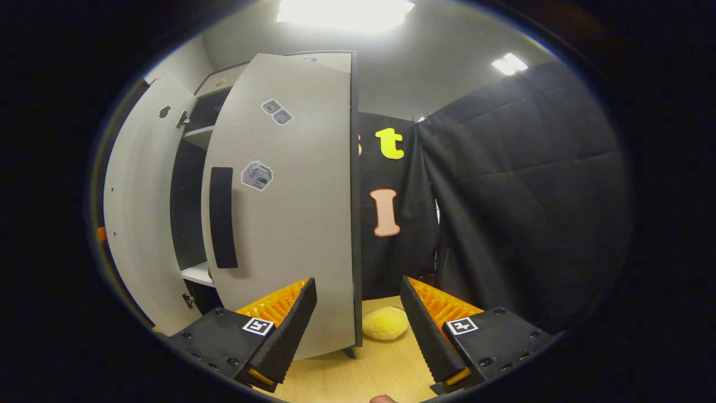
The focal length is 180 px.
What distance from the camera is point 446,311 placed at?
0.080 metres

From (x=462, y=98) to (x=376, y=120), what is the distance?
2.120 feet

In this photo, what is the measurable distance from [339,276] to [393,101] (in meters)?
1.381

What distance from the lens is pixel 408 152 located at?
115.6 centimetres

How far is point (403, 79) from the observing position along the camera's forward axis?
42.44 inches

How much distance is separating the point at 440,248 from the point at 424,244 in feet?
0.360

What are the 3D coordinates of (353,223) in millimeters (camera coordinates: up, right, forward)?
(-36, -12, 333)

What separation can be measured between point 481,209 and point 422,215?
42.1 centimetres

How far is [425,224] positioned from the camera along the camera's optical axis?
106.8 centimetres

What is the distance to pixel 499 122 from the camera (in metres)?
0.554

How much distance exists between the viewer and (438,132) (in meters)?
0.982

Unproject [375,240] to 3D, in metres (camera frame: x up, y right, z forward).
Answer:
(-0.237, 0.096, 1.047)

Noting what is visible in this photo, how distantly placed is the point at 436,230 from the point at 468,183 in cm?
41.0

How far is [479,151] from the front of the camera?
0.703m

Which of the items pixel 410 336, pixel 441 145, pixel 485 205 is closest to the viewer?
pixel 410 336

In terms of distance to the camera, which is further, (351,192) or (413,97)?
(413,97)

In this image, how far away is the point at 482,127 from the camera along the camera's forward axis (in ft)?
2.166

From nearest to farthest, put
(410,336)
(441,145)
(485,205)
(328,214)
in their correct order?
(328,214) < (410,336) < (485,205) < (441,145)

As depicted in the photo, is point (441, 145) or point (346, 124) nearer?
point (346, 124)

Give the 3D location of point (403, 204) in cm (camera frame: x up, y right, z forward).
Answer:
(0.9, 27.7, 110.2)

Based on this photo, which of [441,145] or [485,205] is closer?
[485,205]

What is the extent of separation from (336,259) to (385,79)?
59.42 inches

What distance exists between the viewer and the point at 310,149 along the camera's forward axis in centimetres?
29.5
